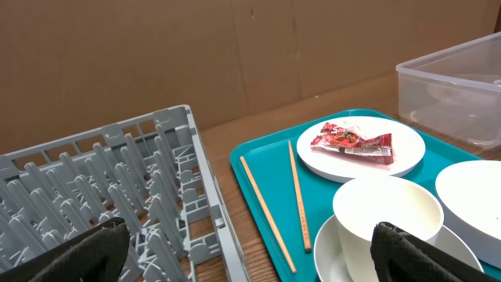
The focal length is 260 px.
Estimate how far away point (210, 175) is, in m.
0.262
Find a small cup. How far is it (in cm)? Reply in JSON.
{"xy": [376, 199], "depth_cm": 22.4}
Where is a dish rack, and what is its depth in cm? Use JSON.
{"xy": [142, 173], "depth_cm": 45.3}
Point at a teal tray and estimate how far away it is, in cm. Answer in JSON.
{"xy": [264, 151], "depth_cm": 47.2}
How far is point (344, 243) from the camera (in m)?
0.208
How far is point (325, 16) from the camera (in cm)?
59.7
